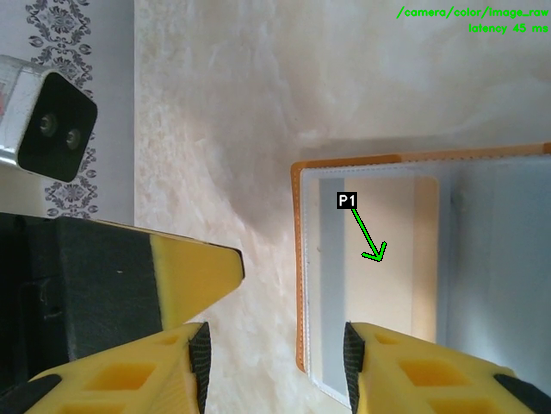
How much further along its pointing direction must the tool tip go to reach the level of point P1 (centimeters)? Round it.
Around 3 cm.

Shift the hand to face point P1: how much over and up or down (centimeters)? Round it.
Right: 3 cm, up: 1 cm.

